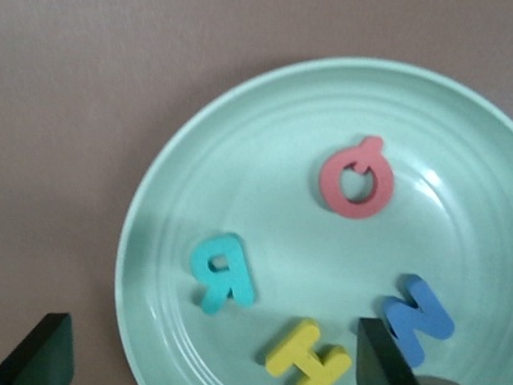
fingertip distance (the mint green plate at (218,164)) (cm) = 8.2
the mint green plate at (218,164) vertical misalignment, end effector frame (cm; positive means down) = -5.4
